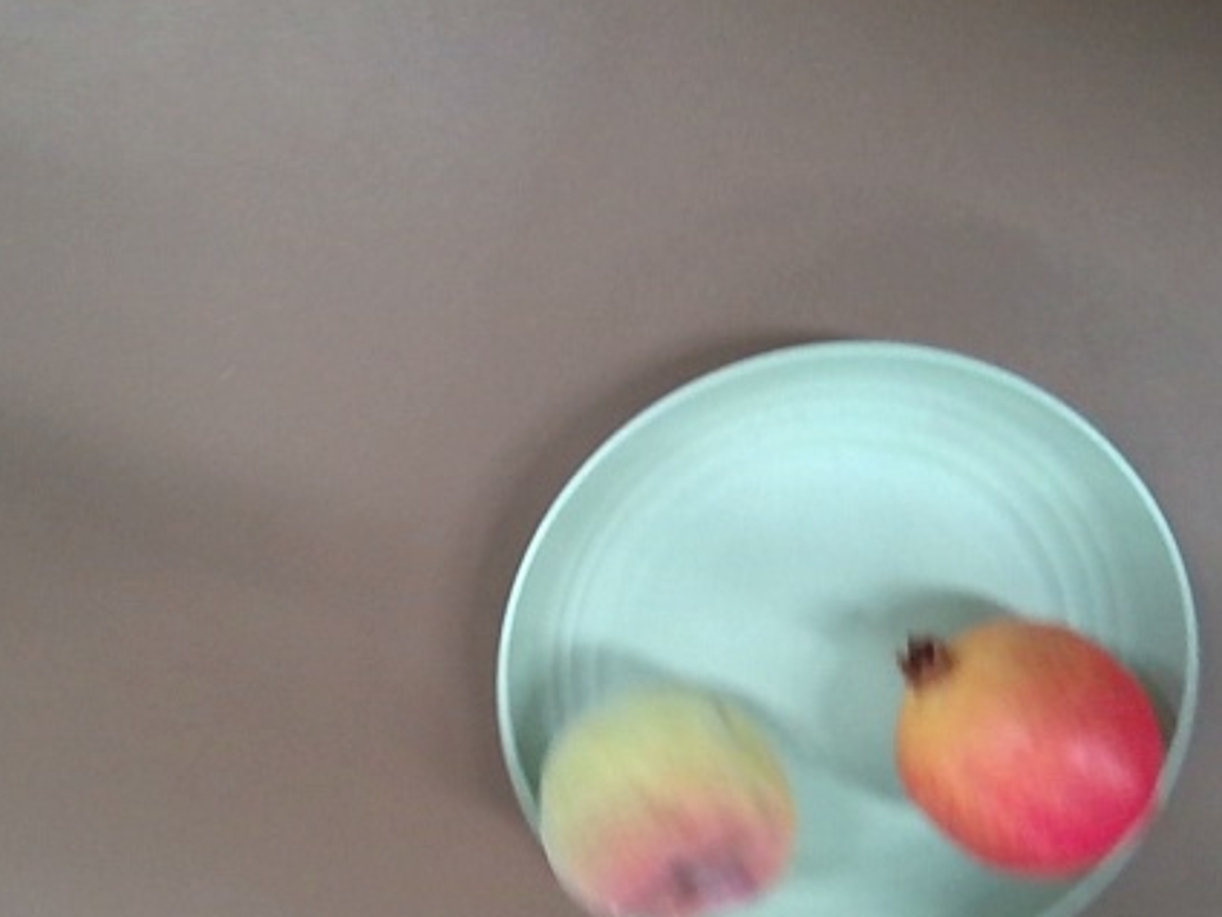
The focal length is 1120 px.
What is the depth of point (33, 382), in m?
0.376
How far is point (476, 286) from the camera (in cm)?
35.8
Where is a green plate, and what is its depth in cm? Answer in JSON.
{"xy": [822, 506], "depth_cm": 36.7}
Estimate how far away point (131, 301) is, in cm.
36.6
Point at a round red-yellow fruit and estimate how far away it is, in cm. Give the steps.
Position in the image: (1027, 728)
Edge pixels: (897, 746), (1162, 746)
Size in the image = 1162 - 897 = 265 px
Real size ≈ 7.6 cm
Depth = focal length · real size / size in the image = 1120 · 7.6 / 265 = 32.1 cm
